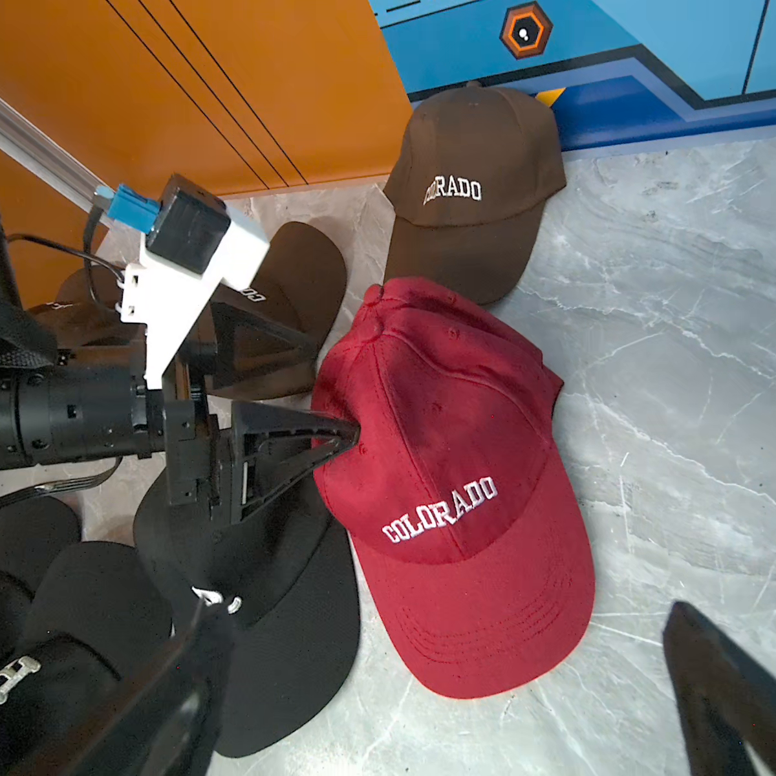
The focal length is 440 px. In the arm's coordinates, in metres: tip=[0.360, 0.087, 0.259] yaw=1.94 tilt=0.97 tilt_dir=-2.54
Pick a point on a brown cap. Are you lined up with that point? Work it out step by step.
Brown cap: pixel (475, 179)
Where the gripper would land, going straight down: (558, 620)
Gap right in the image ~ -0.034 m
Gap up in the image ~ 0.340 m
Image right, in the arm's axes = (cos(yaw), sin(yaw)) = (cos(1.94), sin(1.94)) = (-0.361, 0.933)
Image up, in the arm's axes = (-sin(yaw), cos(yaw)) = (-0.933, -0.361)
Move = gap right * image right + gap up * image up = -0.034 * (-0.361, 0.933) + 0.340 * (-0.933, -0.361) = (-0.305, -0.154) m
Target = tip + move = (0.360, 0.087) + (-0.305, -0.154) = (0.055, -0.067) m
Distance to move = sqrt((-0.305)**2 + (-0.154)**2) = 0.342 m
Lined up (within 0.02 m)? 0.342 >= 0.02, so no
